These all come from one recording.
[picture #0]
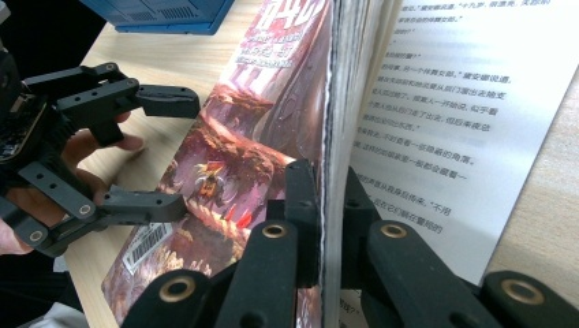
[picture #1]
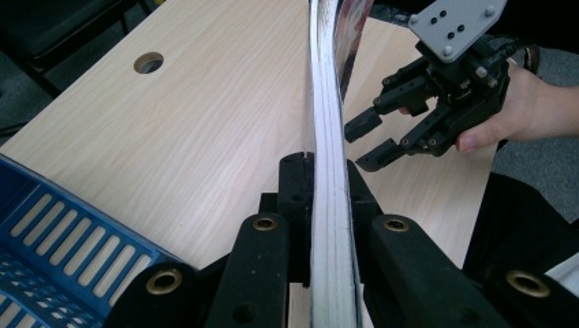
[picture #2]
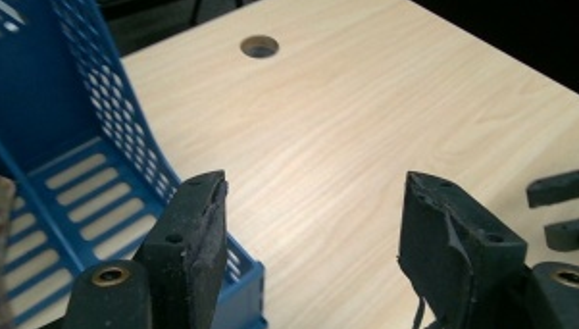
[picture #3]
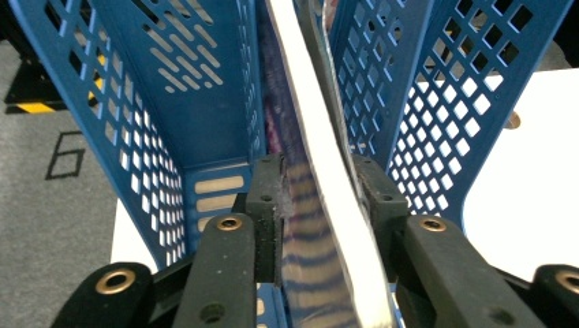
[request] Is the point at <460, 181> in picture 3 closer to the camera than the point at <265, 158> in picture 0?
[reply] No
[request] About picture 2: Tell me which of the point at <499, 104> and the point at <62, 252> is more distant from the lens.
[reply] point at <499, 104>
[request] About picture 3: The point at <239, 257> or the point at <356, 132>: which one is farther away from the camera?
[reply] point at <356, 132>
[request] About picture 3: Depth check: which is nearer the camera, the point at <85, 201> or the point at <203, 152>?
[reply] point at <203, 152>
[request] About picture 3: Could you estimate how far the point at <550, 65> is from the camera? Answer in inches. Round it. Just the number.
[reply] 55
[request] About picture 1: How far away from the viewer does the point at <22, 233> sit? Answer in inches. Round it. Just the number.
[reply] 14
